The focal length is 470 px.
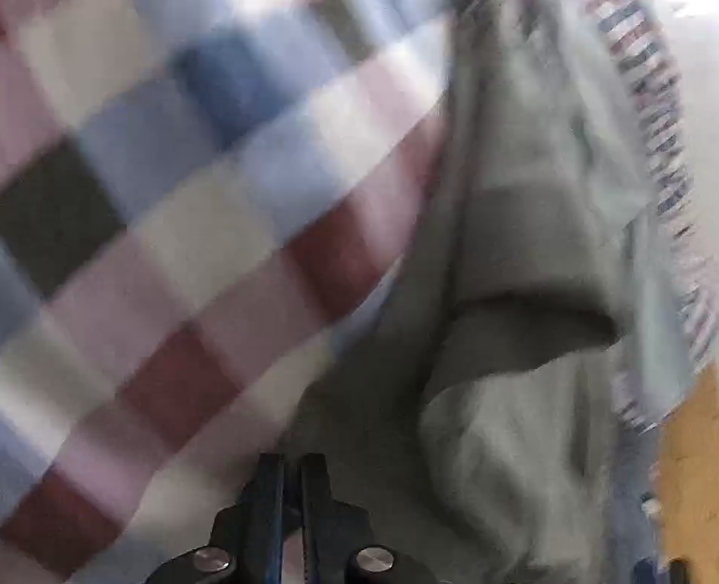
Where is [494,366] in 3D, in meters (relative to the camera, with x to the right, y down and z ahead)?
(0.035, 0.018, 0.116)

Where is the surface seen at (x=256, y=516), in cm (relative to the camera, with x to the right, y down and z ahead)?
(-2.0, 4.6, 8.6)

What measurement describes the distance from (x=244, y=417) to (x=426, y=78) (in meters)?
0.13

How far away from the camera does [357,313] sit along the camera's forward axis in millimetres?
127

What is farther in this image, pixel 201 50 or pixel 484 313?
pixel 484 313

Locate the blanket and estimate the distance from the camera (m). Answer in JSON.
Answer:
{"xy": [32, 166], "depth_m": 0.072}

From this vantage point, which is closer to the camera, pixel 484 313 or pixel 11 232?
pixel 11 232

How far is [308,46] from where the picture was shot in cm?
11.4

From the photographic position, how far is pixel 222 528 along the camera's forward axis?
0.271 feet

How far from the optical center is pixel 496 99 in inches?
6.39

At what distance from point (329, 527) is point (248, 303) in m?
0.05

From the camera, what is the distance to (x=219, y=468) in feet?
0.35

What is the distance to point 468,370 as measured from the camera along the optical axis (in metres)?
0.12

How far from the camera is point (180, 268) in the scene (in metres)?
0.10

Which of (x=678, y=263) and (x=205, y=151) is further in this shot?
(x=678, y=263)

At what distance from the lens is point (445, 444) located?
12.2 cm

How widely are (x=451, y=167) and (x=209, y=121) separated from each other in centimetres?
8.5

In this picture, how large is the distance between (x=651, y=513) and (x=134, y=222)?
3.978 feet
